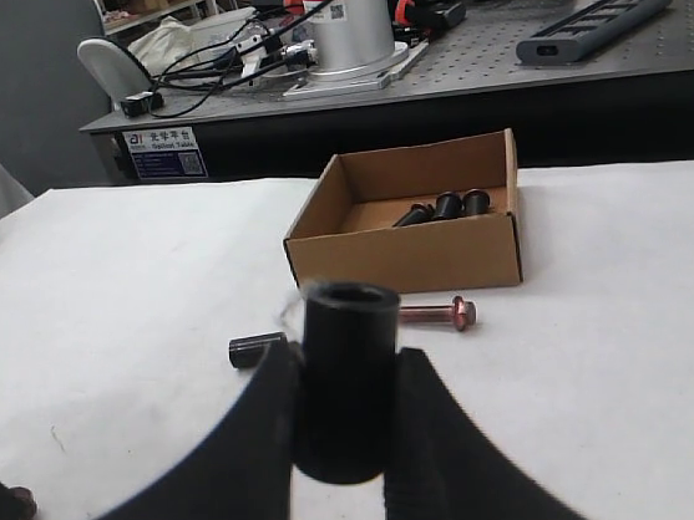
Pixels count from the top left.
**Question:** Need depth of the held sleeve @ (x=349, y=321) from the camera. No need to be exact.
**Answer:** The held sleeve @ (x=349, y=321) sits about 0.11 m away.

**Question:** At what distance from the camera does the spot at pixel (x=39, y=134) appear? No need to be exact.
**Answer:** The spot at pixel (x=39, y=134) sits about 1.14 m away.

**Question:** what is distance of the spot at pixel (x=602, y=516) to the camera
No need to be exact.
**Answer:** About 0.24 m.

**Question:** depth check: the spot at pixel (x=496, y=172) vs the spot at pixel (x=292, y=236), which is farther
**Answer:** The spot at pixel (x=496, y=172), by depth.

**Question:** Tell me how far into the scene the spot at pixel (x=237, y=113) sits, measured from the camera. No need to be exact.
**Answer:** Maybe 0.68 m.

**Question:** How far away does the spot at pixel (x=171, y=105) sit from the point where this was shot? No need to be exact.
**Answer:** Maybe 0.77 m.

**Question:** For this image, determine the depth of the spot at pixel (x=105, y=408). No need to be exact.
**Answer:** Its depth is about 0.36 m.

